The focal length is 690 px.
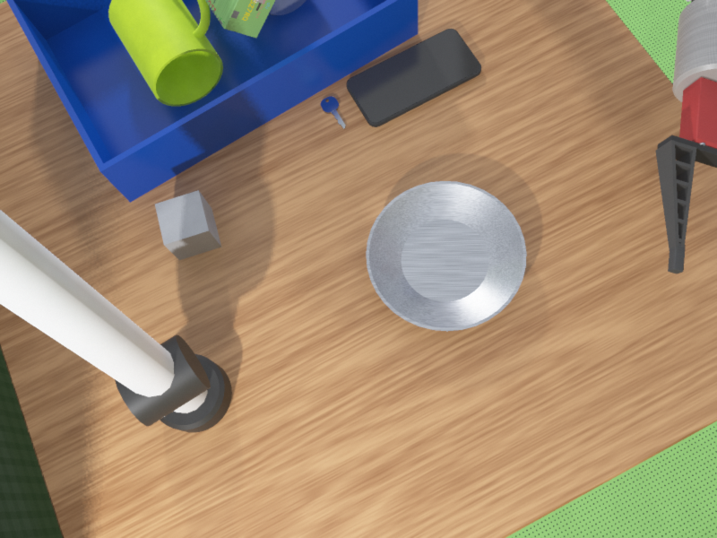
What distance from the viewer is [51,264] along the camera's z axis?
1.370ft

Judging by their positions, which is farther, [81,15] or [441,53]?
[81,15]

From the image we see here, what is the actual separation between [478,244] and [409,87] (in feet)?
0.65

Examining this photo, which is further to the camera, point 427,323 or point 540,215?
point 540,215

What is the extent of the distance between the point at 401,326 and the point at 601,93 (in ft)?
1.12

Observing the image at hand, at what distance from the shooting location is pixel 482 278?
0.69m

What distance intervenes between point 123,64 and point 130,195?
17.9cm

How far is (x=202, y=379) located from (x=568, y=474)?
1.125 ft

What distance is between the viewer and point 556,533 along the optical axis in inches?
55.73

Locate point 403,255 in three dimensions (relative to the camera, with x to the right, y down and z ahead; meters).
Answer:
(0.047, -0.013, 0.710)

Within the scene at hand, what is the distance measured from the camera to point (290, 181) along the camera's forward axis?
0.75 metres

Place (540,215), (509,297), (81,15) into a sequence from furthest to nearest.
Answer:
(81,15) > (540,215) > (509,297)

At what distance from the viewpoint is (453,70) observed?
0.77 metres

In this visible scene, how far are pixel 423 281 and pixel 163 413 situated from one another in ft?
0.92

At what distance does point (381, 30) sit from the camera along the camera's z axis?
2.475 ft

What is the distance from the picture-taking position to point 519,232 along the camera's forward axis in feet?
2.25

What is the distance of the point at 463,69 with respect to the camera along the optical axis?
0.77 metres

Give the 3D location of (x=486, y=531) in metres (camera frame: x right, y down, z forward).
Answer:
(0.116, 0.237, 0.624)

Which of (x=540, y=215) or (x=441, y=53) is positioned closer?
(x=540, y=215)

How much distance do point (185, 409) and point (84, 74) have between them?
1.434 feet

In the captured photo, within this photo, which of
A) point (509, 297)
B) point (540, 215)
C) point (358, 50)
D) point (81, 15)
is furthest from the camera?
point (81, 15)

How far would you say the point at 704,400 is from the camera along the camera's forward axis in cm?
64.3

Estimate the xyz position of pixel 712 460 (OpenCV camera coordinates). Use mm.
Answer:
(736, 398, 1434)
